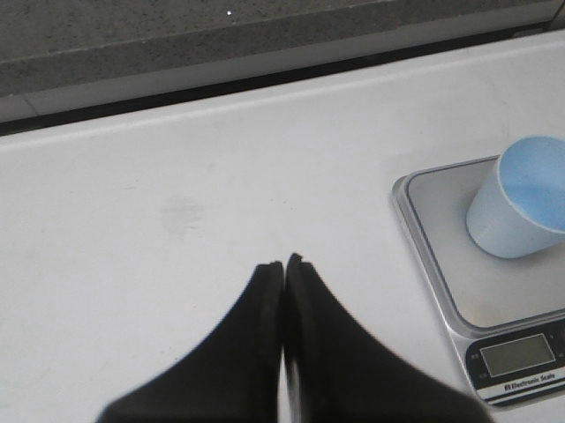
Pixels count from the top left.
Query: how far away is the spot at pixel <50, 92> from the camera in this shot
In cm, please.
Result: 41.5 cm
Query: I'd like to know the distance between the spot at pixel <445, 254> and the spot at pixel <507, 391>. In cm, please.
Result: 10.7 cm
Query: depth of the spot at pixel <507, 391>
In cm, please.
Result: 32.1 cm
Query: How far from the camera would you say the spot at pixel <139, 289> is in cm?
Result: 37.1 cm
